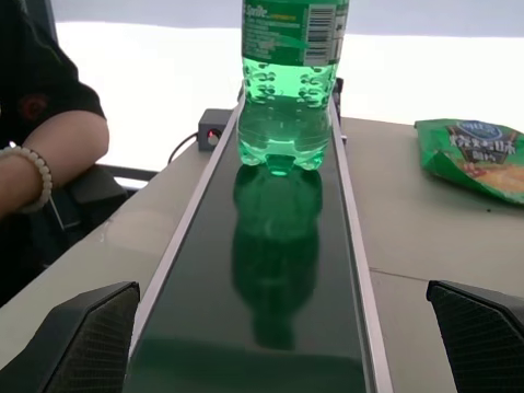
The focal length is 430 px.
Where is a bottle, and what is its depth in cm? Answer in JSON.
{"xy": [292, 26], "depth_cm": 24.2}
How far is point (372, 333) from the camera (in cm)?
16.6
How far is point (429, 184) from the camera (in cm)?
43.3
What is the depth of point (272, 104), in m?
0.28
